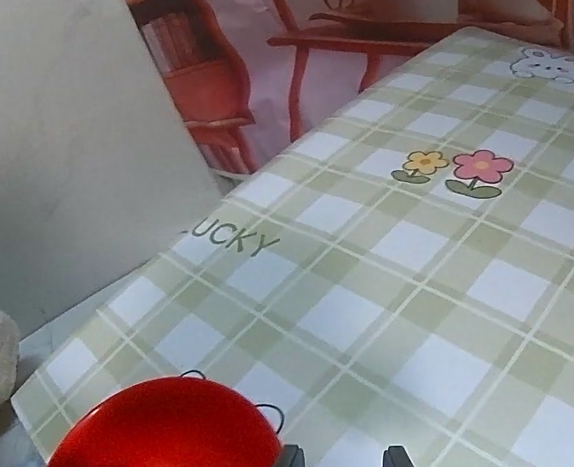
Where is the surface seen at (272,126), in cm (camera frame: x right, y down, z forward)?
(-2.6, -17.9, 84.8)

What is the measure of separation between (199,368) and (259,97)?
25.45 inches

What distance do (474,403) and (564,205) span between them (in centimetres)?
15.1

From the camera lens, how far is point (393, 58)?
26.52 inches

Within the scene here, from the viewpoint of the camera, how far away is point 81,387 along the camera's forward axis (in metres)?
0.293

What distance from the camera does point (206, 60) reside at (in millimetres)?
850

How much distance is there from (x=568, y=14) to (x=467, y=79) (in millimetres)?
170

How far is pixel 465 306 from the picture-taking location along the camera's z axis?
0.830 ft

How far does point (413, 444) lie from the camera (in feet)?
0.674

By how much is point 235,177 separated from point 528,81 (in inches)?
27.14

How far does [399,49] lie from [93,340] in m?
0.539

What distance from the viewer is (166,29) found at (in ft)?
2.729

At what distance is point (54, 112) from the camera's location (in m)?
1.006

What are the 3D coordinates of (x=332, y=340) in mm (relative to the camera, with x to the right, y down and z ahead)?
(23, 55, 262)

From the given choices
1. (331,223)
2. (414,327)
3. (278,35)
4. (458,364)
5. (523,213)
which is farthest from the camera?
(278,35)

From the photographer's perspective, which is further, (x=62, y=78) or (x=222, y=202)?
(x=62, y=78)

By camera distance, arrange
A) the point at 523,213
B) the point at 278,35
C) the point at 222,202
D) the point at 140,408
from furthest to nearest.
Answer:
1. the point at 278,35
2. the point at 222,202
3. the point at 523,213
4. the point at 140,408

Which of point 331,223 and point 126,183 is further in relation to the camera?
point 126,183

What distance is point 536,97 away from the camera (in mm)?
394

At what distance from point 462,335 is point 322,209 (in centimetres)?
14.0

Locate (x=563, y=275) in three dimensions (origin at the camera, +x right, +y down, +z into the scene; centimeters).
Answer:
(14.6, 1.8, 24.8)

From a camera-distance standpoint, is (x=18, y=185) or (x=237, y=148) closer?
(x=237, y=148)

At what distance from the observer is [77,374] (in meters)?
0.303
